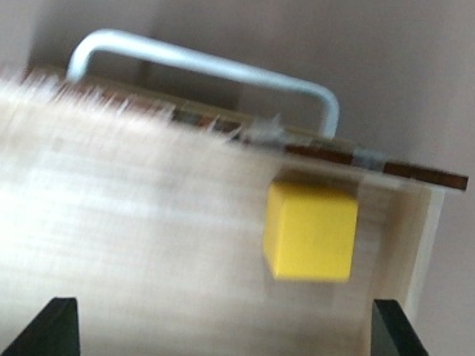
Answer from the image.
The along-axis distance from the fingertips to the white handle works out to 275 millimetres.
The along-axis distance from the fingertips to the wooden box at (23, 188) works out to 154 millimetres.
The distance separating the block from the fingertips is 159 millimetres.
